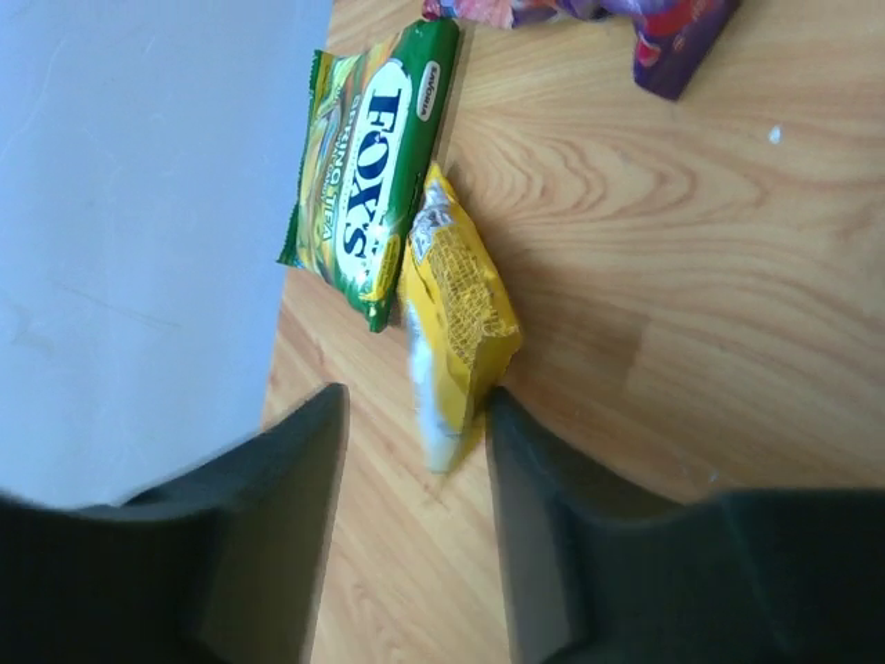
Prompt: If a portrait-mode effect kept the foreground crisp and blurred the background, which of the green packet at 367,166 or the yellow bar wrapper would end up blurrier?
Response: the green packet

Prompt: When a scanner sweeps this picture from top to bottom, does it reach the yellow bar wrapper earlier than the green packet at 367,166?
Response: no

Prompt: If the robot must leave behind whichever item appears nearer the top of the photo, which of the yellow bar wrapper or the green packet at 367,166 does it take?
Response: the yellow bar wrapper

